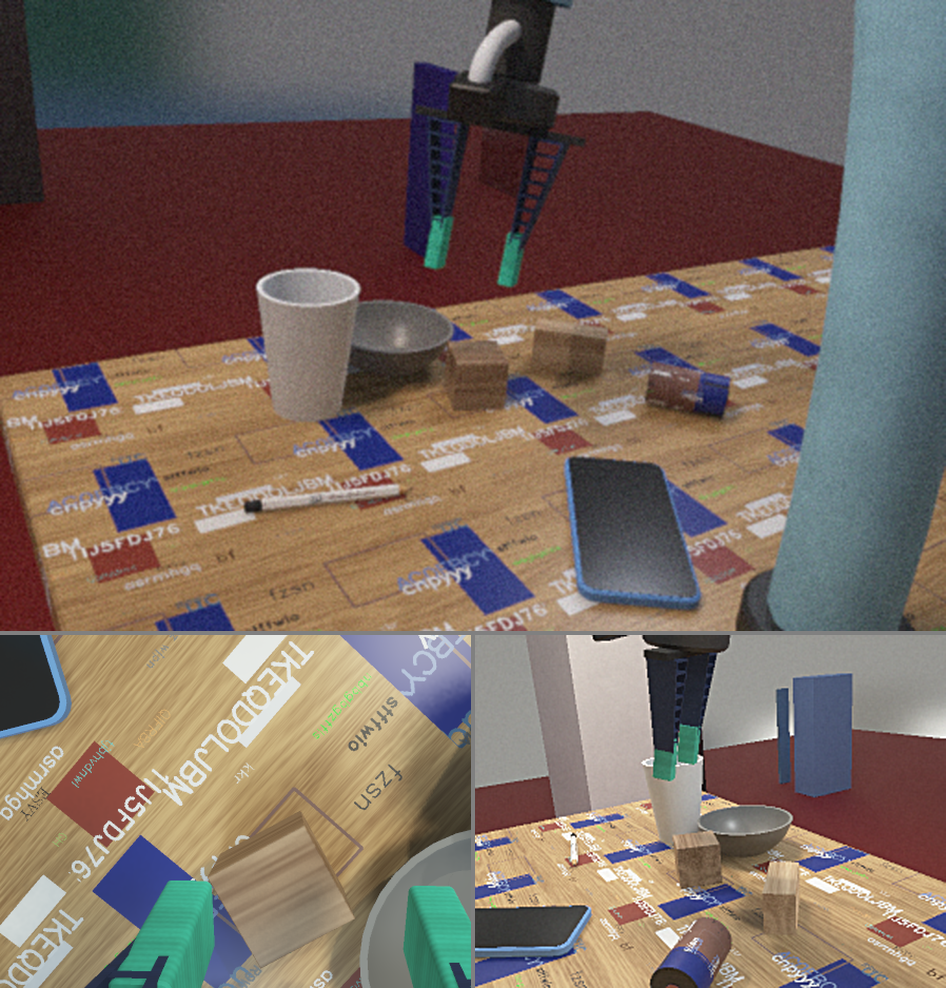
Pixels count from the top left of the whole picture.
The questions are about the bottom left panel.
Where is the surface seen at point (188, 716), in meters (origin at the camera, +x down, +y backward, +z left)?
(-0.040, -0.224, 0.019)

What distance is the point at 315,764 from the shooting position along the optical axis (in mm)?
222

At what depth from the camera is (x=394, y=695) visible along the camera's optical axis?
215mm

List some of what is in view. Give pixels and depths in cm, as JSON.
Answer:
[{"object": "block", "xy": [280, 890], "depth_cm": 19.0}]

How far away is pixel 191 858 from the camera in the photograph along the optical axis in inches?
9.17

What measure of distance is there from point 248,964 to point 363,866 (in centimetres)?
6.8

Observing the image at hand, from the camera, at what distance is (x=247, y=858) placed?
19.0cm

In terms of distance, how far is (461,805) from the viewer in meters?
0.218

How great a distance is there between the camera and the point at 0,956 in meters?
0.247

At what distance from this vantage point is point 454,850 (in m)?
0.205

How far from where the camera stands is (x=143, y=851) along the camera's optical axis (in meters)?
0.234

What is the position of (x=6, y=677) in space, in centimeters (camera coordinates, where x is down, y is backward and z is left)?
(-5.3, -22.1, 9.0)
